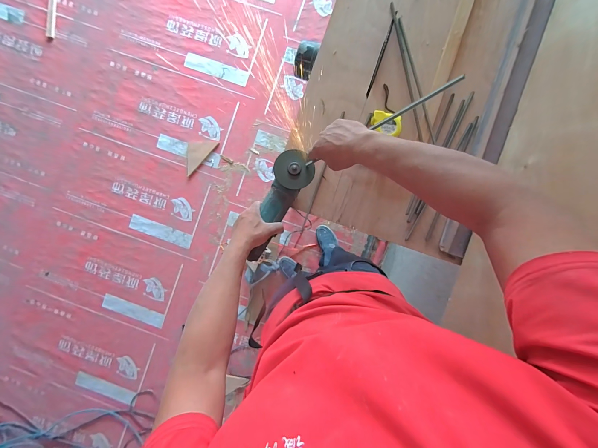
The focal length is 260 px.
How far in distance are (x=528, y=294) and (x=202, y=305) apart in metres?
0.41

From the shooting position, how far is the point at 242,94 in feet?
4.83

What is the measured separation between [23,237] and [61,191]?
392 millimetres

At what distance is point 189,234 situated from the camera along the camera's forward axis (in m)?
1.55

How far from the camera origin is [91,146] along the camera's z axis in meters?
1.53

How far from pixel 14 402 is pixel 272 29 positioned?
2.75m

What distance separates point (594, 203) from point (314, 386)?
0.57 m

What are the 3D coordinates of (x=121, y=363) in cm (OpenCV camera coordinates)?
(-108.2, 85.6, 156.9)

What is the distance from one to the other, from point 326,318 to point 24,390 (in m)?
2.31

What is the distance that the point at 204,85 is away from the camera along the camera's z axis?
1484 mm

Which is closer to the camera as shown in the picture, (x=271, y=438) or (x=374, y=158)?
(x=271, y=438)

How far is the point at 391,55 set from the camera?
2.107 ft

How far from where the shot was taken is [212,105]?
150.1 centimetres

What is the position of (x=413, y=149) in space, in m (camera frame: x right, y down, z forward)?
(0.157, -0.102, 0.350)

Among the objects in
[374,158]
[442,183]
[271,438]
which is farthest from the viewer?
[374,158]

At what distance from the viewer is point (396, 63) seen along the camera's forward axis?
641 millimetres

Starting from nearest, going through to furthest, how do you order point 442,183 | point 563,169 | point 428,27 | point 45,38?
point 442,183 < point 563,169 < point 428,27 < point 45,38

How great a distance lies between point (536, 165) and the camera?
21.52 inches

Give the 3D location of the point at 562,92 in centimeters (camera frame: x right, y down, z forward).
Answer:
(55.1, -27.5, 53.7)

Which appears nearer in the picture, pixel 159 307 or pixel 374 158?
pixel 374 158

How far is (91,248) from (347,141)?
5.969 feet

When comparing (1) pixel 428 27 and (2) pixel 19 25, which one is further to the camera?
(2) pixel 19 25

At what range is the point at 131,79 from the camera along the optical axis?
1.49 m
